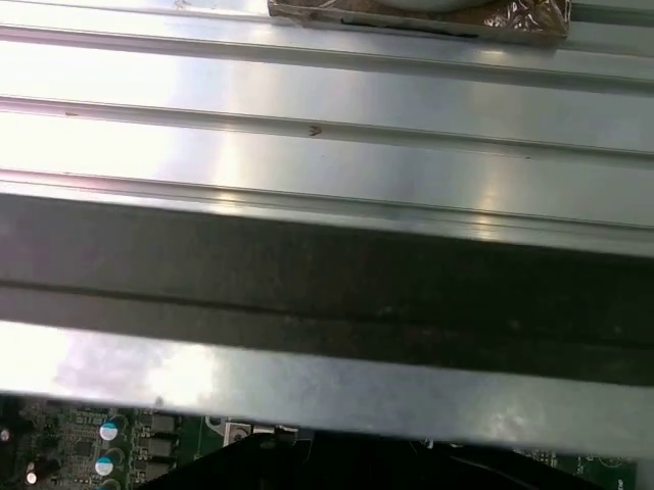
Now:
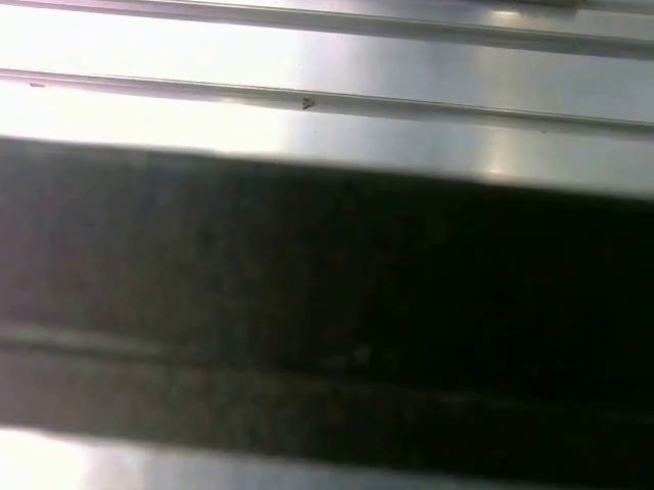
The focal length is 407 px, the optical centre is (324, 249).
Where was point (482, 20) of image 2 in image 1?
[474, 59]
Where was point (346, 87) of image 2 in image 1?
[352, 117]
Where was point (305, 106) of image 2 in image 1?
[312, 133]
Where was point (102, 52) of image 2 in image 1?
[130, 85]
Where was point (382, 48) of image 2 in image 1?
[384, 82]
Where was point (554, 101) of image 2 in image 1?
[539, 130]
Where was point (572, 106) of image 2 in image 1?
[555, 135]
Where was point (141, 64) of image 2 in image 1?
[165, 96]
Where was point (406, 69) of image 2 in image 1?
[405, 101]
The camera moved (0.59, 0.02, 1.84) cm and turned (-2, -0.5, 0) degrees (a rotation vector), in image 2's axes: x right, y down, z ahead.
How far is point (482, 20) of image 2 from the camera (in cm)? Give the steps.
In image 1: (474, 59)
Lens distortion: small
Without the rotation = (474, 59) rotated by (2, 0.5, 0) degrees = (481, 41)
Parallax in y = 41 - 20 = 21 px
Pixels from centre = 41 - 249 = -208 px
Depth = (focal length · move down - pixels from centre · move ahead) / parallax = (407 · 0.02 - (-208) · 1.84) / 21 = (8.14 - (-382.72)) / 21 = 390.86 / 21 = 18.6 cm
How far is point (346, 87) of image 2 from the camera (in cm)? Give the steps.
In image 1: (352, 117)
Lens distortion: small
Without the rotation = (352, 117) rotated by (2, 0.5, 0) degrees = (356, 101)
Parallax in y = 101 - 87 = 14 px
Pixels from centre = 101 - 249 = -148 px
Depth = (focal length · move down - pixels from centre · move ahead) / parallax = (407 · 0.02 - (-148) · 1.84) / 14 = (8.14 - (-272.32)) / 14 = 280.46 / 14 = 20.0 cm
